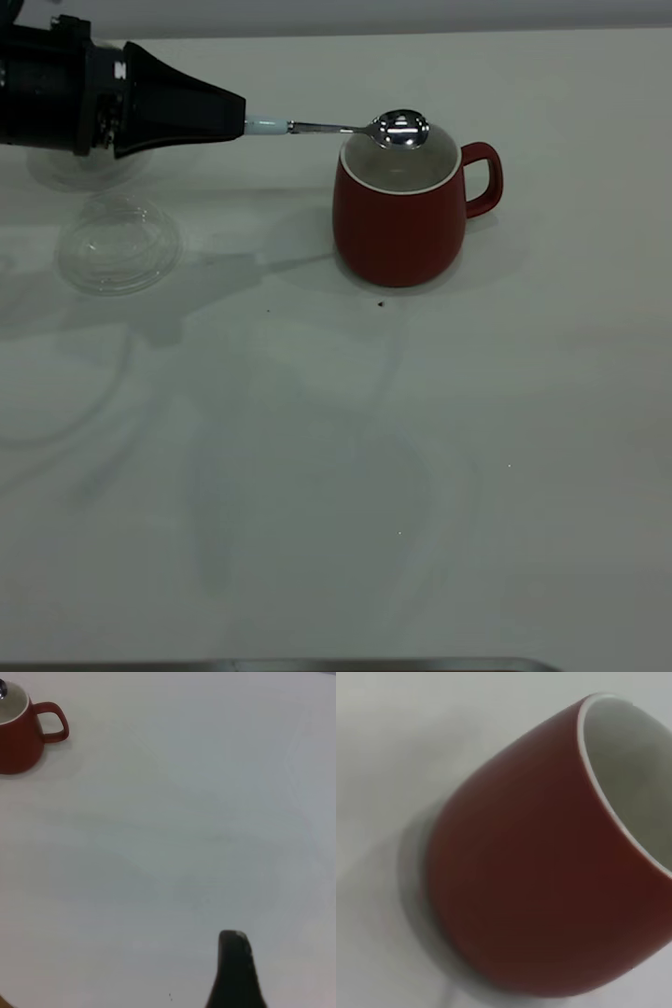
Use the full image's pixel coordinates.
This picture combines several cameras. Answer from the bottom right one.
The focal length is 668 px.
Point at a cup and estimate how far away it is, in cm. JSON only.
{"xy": [563, 866], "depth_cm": 20.8}
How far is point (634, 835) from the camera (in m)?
0.279
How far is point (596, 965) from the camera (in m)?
0.228
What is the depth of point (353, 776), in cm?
25.9
